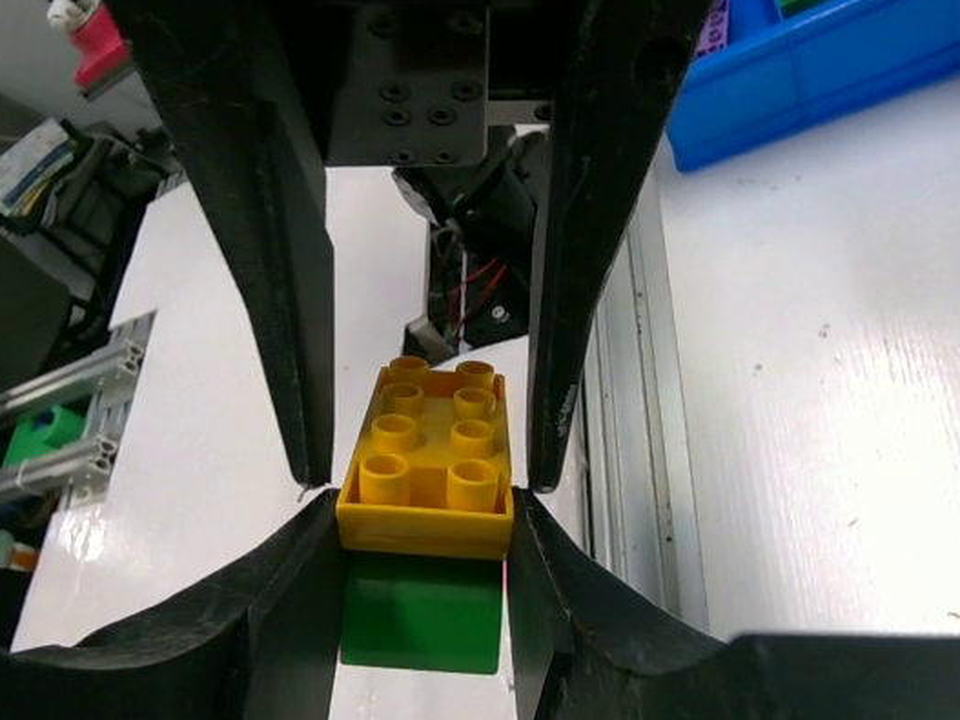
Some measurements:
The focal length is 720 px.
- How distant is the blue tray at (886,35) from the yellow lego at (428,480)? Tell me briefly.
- About 0.434 meters, straight-line.
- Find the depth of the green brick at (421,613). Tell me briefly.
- 0.137 meters or so.
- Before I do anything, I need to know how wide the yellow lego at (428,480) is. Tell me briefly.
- Approximately 0.030 meters.
